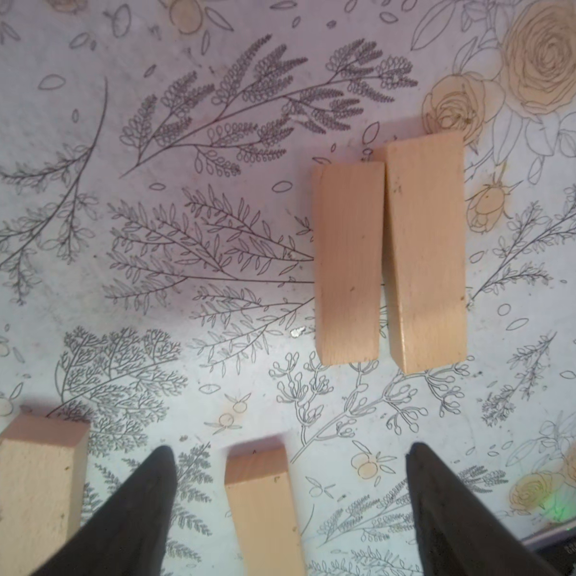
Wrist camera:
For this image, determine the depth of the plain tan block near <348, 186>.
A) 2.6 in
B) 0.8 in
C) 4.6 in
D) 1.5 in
C)
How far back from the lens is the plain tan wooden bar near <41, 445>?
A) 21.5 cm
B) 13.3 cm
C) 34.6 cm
B)
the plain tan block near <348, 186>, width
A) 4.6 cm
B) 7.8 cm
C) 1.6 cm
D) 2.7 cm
D)
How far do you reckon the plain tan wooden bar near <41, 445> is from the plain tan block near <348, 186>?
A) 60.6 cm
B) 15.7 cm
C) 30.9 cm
B)
